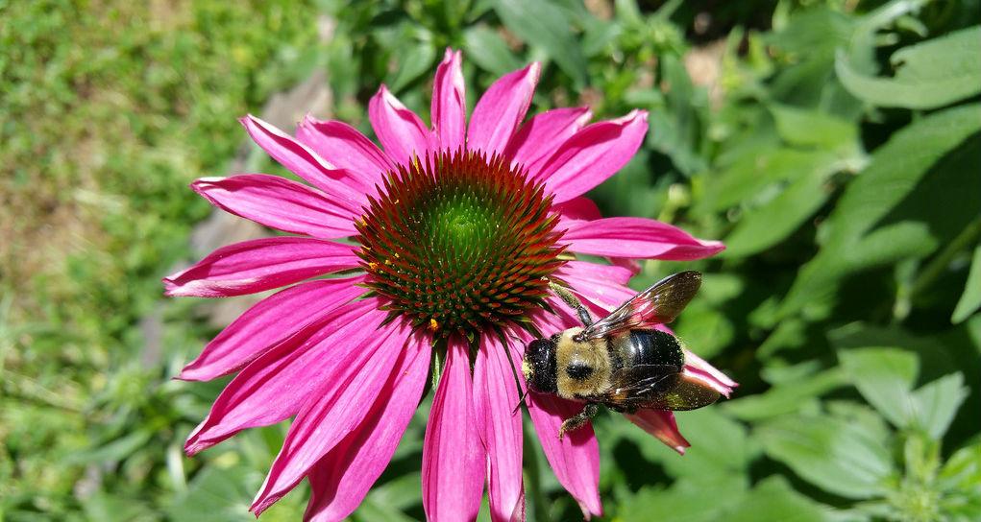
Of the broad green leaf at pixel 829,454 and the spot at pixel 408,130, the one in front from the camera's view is the spot at pixel 408,130.
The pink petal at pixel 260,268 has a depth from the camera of 4.3 inches.
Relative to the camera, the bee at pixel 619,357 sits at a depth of 4.3 inches.
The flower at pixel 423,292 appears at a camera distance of 4.5 inches.
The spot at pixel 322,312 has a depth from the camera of 4.4 inches.
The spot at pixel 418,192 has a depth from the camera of 4.6 inches.
